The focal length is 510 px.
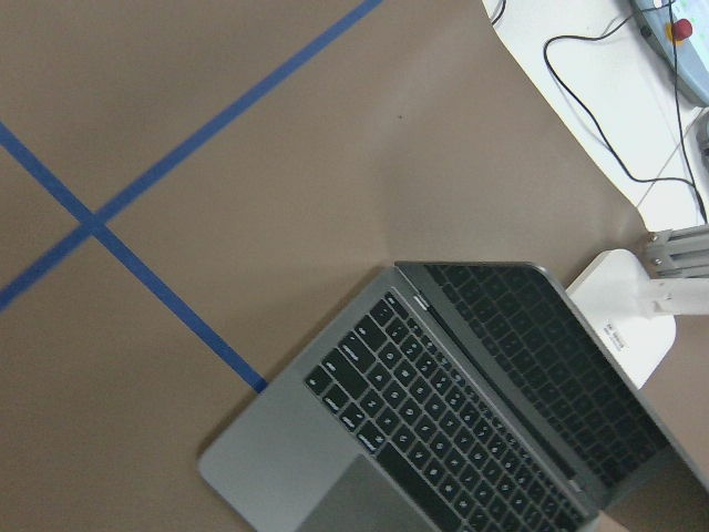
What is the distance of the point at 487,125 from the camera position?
0.492 metres

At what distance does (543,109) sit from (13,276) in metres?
0.484

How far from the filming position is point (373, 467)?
0.397 meters

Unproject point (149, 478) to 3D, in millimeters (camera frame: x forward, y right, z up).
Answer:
(341, -136, -140)

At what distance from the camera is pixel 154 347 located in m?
0.353

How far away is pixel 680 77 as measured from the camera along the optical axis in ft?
2.535

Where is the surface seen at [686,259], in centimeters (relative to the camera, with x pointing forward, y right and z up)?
(51.4, 33.3, 0.8)

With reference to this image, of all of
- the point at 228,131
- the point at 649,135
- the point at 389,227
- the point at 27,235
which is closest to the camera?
the point at 27,235

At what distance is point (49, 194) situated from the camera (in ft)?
1.118

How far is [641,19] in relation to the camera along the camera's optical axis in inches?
30.17

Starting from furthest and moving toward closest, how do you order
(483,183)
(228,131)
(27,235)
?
(483,183), (228,131), (27,235)

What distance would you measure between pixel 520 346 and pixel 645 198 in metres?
0.432

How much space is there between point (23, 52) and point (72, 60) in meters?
0.029

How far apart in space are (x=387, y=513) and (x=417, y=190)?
26.5 centimetres

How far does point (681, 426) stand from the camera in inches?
21.23

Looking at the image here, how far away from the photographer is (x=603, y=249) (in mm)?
529

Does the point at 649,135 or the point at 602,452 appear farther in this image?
the point at 649,135

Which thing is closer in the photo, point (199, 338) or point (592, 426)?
point (199, 338)

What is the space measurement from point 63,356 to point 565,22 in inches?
28.42

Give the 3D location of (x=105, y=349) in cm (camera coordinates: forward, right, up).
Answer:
(34.1, -16.5, -5.4)

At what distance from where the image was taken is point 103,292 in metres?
0.346

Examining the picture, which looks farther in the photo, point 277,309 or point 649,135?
point 649,135

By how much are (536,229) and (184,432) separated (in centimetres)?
36.0
